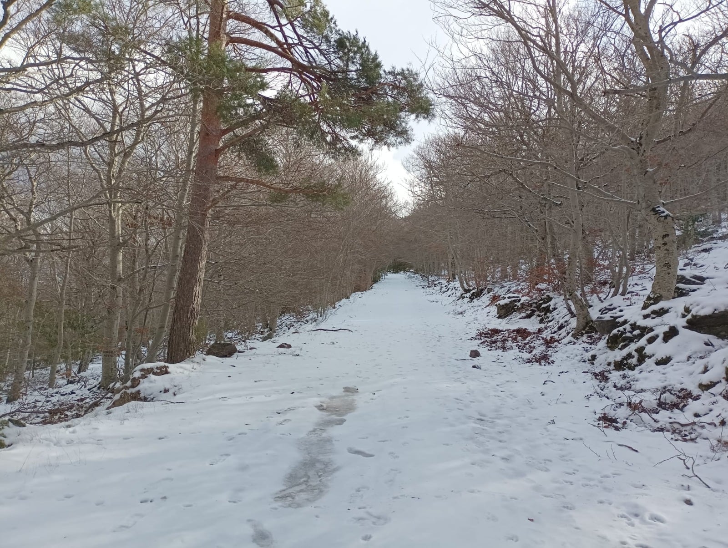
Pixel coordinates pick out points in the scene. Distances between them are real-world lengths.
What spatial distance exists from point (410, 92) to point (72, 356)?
13.3 meters

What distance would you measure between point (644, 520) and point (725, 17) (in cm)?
647

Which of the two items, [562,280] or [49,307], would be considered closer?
[562,280]

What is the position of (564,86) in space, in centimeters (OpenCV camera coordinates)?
(411, -383, 804)

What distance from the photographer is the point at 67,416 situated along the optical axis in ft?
21.2

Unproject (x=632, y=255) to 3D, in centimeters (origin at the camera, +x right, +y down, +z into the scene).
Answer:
(712, -50, 1043)

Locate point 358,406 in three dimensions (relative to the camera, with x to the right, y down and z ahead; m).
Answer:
(-0.07, 1.72, 5.09)

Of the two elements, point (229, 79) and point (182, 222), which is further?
point (182, 222)

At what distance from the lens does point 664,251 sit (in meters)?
6.26

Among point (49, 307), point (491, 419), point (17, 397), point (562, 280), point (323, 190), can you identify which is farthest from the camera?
point (49, 307)

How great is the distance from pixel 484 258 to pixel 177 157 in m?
14.6

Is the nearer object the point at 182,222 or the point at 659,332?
the point at 659,332

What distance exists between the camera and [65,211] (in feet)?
11.4

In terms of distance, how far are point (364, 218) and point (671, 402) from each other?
16.8 m

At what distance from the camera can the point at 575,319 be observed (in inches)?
363

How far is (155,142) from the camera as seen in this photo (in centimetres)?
815

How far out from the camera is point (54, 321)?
41.1 feet

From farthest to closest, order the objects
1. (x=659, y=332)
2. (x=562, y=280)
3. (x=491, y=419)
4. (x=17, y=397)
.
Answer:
(x=17, y=397)
(x=562, y=280)
(x=659, y=332)
(x=491, y=419)

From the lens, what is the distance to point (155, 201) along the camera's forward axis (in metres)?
4.48

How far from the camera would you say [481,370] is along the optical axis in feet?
23.2

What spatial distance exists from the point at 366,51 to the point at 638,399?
21.3 ft

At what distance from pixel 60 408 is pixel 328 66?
8152 mm

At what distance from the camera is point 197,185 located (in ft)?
22.9
